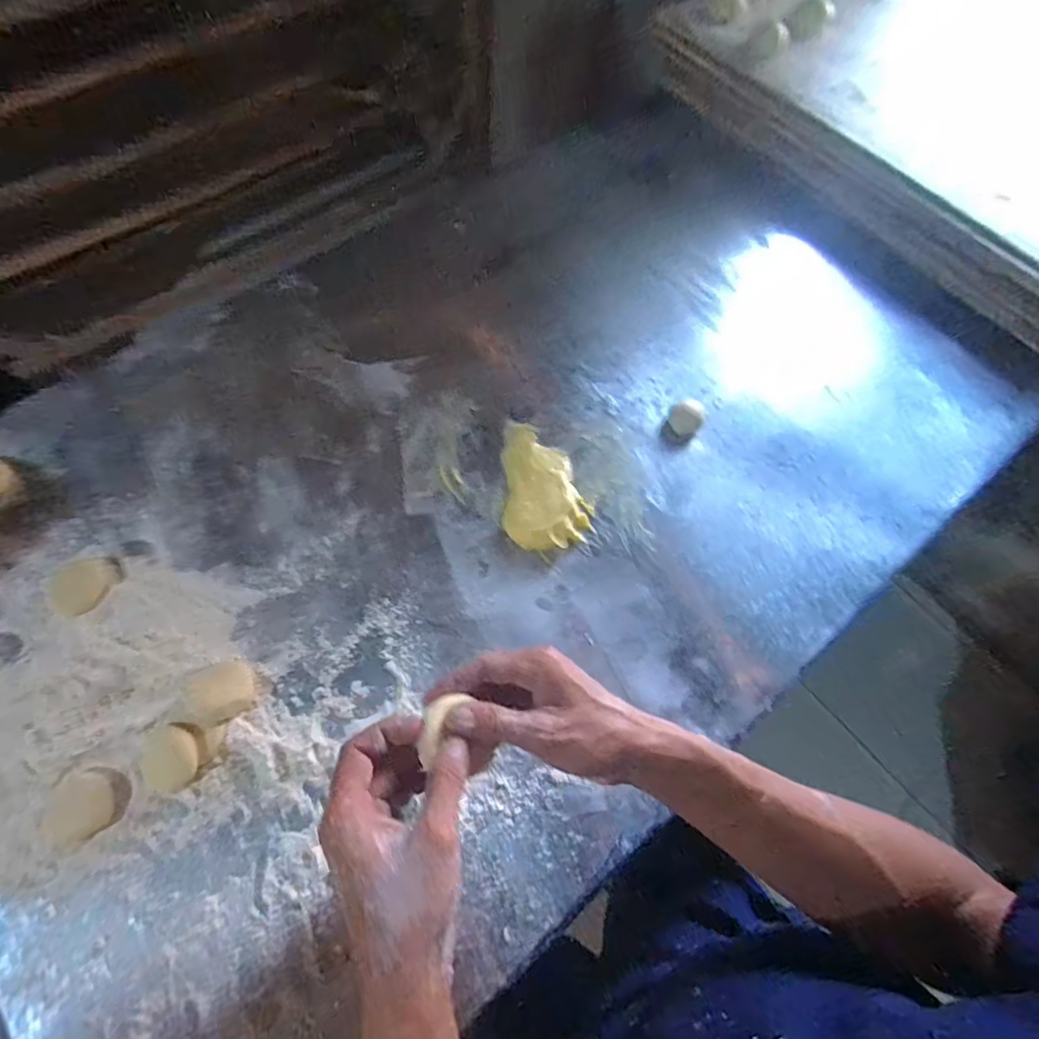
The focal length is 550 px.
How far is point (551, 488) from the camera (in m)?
0.488
